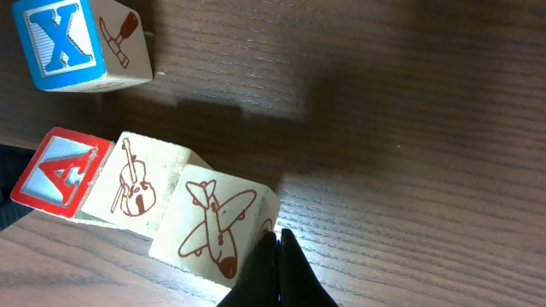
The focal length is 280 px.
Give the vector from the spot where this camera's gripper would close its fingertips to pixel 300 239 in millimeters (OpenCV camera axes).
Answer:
(14, 5, 32)

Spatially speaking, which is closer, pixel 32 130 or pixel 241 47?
pixel 241 47

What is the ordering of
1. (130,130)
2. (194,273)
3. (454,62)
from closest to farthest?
1. (194,273)
2. (454,62)
3. (130,130)

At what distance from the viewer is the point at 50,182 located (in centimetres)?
9.6

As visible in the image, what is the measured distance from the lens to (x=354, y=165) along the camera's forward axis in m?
0.12

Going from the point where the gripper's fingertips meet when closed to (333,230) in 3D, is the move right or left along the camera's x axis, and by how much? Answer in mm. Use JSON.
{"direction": "right", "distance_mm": 28}

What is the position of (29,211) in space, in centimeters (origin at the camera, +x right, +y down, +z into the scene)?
(-9.5, 2.3, 10.8)

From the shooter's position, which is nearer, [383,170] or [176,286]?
[383,170]

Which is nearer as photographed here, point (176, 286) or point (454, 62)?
point (454, 62)

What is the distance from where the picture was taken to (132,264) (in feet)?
0.47

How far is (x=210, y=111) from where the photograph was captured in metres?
0.12

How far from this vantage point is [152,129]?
0.13m

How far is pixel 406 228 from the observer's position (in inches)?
4.68

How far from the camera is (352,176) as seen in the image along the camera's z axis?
0.386 ft

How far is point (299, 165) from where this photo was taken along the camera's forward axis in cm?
12.0

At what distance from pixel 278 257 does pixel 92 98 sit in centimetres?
11.3

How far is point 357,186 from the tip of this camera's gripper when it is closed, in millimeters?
48

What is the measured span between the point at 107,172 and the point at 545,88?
0.16 metres

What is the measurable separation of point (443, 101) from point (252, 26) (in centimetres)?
8.1

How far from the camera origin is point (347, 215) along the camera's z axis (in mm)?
121

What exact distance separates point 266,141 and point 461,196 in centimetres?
8.4

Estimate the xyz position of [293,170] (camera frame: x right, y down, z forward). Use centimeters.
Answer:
(1.0, 0.8, 12.1)

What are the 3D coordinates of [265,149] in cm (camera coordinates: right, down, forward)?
(-0.2, -0.1, 12.1)

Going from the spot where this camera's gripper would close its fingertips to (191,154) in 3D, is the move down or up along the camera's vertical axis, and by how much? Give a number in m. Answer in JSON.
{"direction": "up", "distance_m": 0.034}

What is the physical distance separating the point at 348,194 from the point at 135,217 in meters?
0.08

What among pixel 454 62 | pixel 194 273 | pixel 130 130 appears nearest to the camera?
pixel 194 273
